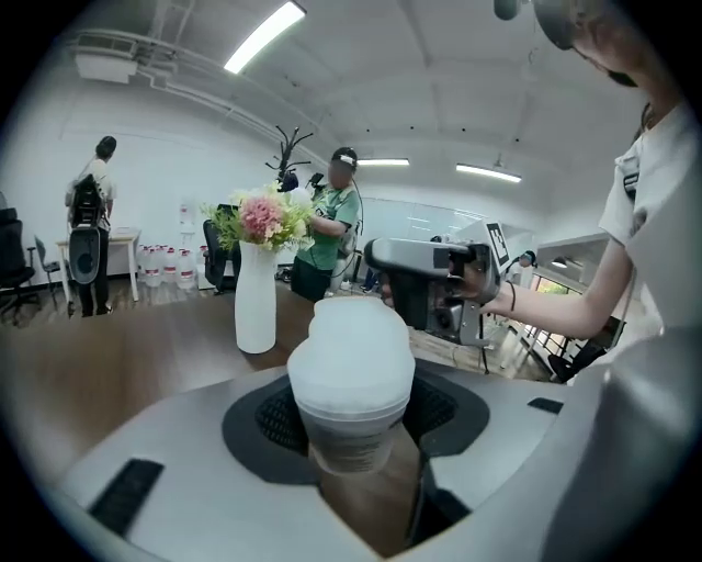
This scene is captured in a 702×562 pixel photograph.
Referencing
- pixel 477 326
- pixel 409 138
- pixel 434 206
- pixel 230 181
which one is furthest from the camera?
pixel 434 206

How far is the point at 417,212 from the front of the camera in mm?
3810

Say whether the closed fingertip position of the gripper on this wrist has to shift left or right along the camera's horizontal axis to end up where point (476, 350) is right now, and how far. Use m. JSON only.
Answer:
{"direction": "right", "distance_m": 1.720}

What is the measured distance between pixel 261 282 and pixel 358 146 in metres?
4.726

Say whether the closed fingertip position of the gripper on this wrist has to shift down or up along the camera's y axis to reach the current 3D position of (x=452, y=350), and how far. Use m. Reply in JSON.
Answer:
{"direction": "down", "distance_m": 0.873}

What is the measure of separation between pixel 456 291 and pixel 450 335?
4.8 centimetres

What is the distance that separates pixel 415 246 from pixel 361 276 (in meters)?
4.217

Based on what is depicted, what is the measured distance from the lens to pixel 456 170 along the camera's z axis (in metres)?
3.210

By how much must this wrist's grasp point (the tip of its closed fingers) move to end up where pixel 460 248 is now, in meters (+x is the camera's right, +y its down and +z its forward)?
(0.097, -0.083, 0.034)

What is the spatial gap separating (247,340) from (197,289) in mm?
2369

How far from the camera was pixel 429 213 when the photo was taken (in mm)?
3687

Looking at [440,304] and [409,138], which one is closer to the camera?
[440,304]

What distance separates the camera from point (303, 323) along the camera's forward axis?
1.577ft

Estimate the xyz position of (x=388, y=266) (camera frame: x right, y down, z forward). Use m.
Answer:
(0.031, -0.011, 0.140)

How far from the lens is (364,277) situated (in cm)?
431.6

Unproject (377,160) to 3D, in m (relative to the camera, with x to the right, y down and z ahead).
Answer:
(0.522, -2.408, 2.930)

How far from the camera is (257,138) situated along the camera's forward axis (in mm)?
2222

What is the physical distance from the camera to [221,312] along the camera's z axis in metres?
0.408

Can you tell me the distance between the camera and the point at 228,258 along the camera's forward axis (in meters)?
1.333

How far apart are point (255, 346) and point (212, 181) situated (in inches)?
121.04

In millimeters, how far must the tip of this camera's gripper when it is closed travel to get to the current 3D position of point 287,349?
306

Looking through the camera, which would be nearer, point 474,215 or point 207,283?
point 207,283

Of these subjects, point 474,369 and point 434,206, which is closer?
point 474,369

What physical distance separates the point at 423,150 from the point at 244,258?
440.6 centimetres

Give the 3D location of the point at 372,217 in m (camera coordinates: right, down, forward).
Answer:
(0.553, -1.677, 4.351)

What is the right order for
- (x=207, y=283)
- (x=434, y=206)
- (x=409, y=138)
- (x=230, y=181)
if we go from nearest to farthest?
1. (x=207, y=283)
2. (x=230, y=181)
3. (x=409, y=138)
4. (x=434, y=206)

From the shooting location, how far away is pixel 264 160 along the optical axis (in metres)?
2.529
